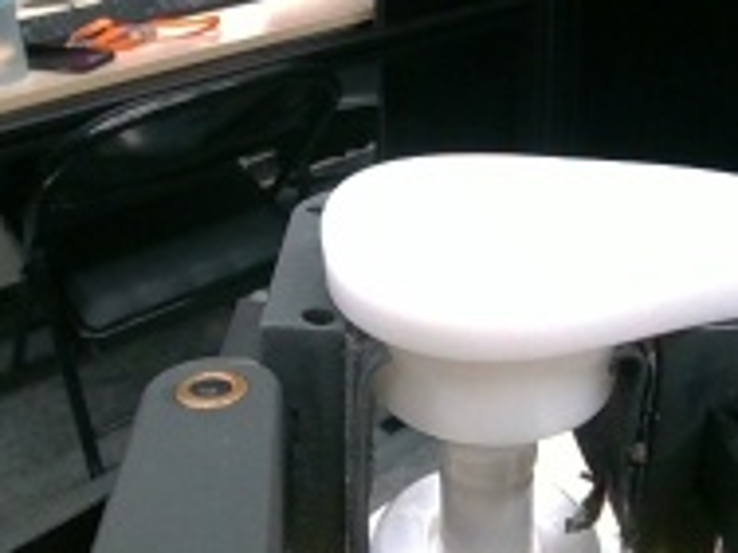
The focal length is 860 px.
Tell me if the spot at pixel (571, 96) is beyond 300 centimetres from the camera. no
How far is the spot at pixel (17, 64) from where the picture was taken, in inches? The camera is 43.8 inches from the spot at pixel (17, 64).
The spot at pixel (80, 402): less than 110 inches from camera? yes
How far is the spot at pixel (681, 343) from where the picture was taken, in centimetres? I'd say 8.3 centimetres.
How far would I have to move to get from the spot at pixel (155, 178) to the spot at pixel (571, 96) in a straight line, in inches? The distance is about 27.9 inches.
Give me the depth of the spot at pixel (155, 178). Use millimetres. It's roughly 1143 millimetres from the lens.
